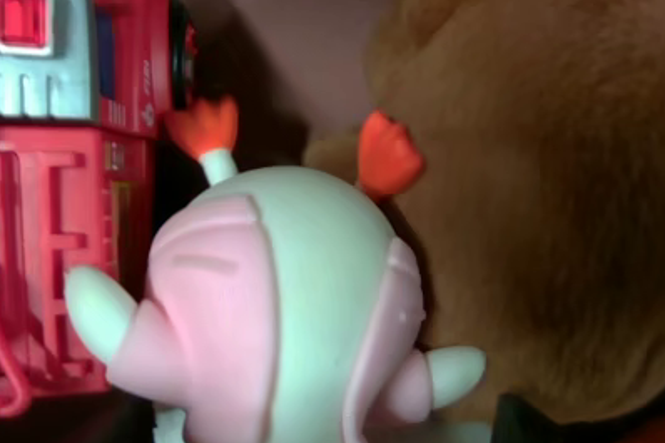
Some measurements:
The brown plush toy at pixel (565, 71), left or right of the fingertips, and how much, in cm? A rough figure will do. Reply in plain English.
Taken left-right from the claw, the brown plush toy at pixel (565, 71) is located 4 centimeters right.

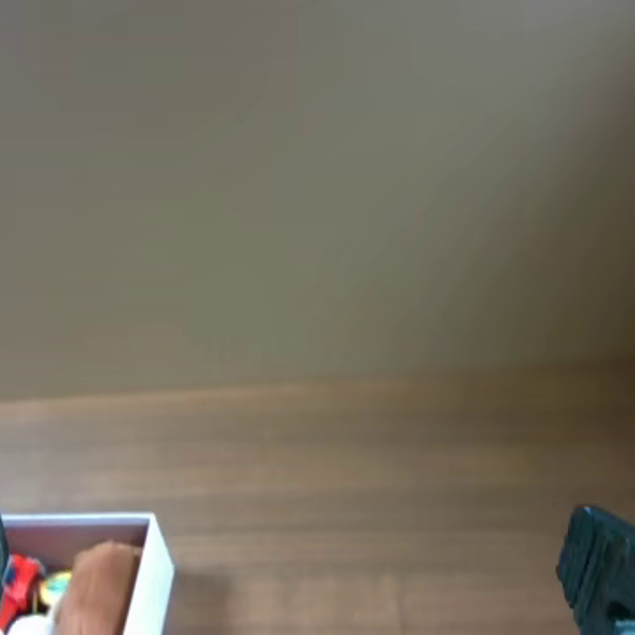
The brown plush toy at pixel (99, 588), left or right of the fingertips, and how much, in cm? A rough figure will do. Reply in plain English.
Taken left-right from the claw, the brown plush toy at pixel (99, 588) is located 16 centimeters left.

